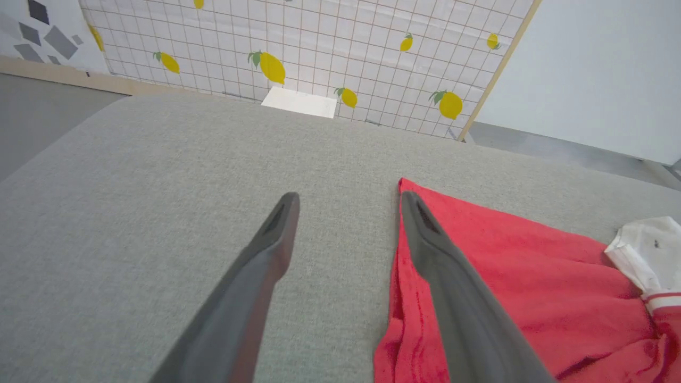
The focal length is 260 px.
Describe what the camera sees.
Two gripper fingers reach over a grey surface, with a piece of cloth spread out on the right and some white material beside it. Along the back is a printed backdrop, with a plain pale panel to its right.
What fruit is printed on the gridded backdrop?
Yellow lemons
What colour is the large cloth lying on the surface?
The cloth is red.
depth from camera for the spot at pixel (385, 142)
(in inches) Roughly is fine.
approximately 14 inches
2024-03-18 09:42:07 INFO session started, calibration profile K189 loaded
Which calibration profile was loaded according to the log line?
K189
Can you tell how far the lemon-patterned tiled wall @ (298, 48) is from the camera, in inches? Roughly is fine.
approximately 30 inches
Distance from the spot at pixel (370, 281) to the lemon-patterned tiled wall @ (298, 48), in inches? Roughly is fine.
approximately 29 inches
